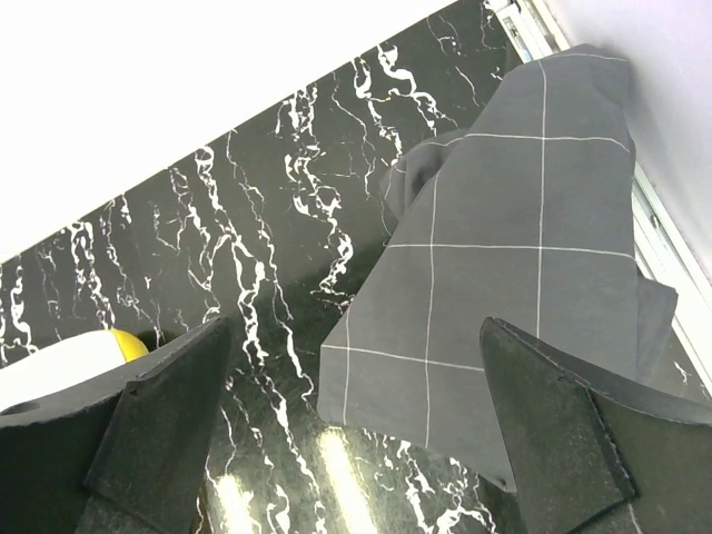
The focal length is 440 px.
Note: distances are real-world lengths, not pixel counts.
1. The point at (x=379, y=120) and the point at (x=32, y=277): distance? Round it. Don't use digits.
Twenty-one inches
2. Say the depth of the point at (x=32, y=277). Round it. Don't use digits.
Twenty-four inches
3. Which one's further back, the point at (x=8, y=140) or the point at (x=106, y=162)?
The point at (x=106, y=162)
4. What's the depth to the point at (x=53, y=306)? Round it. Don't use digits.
Twenty-three inches
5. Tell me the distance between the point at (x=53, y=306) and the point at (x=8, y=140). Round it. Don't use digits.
Nine inches
